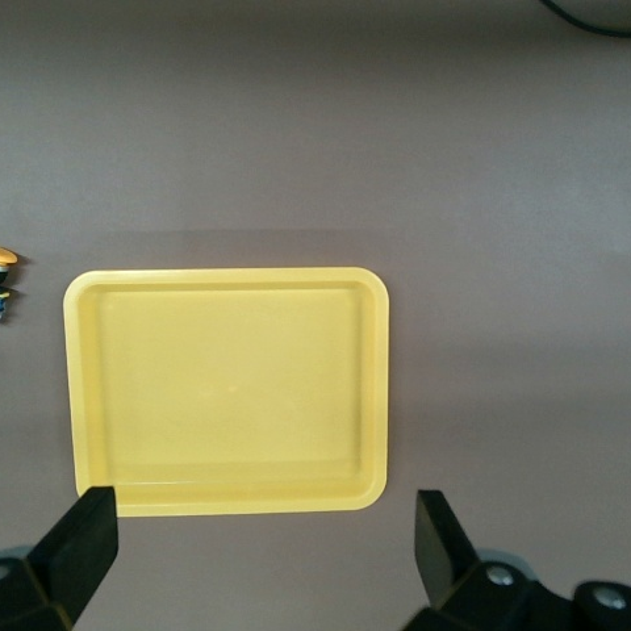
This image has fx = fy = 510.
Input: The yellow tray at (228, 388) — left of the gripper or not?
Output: Yes.
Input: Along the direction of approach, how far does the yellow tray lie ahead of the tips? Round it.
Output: 39 cm forward.
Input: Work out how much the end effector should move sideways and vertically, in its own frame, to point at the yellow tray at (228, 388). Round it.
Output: 7 cm left; 6 cm down.
